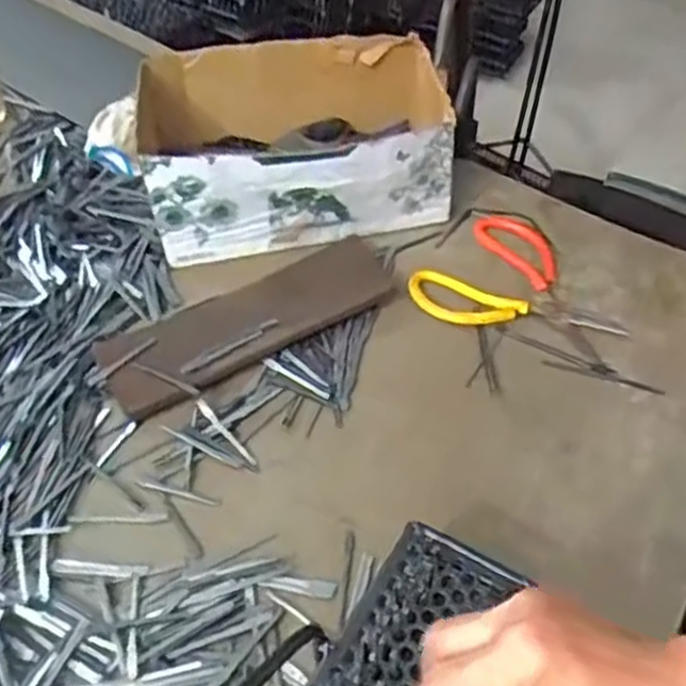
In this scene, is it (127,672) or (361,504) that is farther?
(361,504)

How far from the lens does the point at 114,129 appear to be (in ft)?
2.688

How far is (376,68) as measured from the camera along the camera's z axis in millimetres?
810

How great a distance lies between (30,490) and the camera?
21.63 inches

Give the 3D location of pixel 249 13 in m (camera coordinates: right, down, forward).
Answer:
(-0.152, -0.537, 1.256)

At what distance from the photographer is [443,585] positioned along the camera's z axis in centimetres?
42.8

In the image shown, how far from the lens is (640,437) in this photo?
0.579 metres

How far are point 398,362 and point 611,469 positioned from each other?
184 mm

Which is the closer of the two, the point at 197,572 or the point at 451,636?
the point at 451,636

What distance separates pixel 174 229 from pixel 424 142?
23.9 cm

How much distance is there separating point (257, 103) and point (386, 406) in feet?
1.350

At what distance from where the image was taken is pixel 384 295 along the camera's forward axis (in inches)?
26.73

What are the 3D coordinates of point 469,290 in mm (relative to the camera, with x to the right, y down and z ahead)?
(113, -47, 685)

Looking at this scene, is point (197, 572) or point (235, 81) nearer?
point (197, 572)

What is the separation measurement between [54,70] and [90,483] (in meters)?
0.584

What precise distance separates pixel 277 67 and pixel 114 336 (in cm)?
35.0

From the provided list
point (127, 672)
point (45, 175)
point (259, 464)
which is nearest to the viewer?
point (127, 672)

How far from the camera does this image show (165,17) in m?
1.130

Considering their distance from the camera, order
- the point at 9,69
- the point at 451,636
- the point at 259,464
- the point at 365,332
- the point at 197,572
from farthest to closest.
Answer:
the point at 9,69 > the point at 365,332 > the point at 259,464 > the point at 197,572 > the point at 451,636

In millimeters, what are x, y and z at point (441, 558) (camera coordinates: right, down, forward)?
(57, 124, 438)

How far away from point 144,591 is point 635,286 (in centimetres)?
49.2

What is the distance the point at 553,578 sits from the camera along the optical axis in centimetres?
51.0

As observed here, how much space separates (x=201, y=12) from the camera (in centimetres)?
119.7
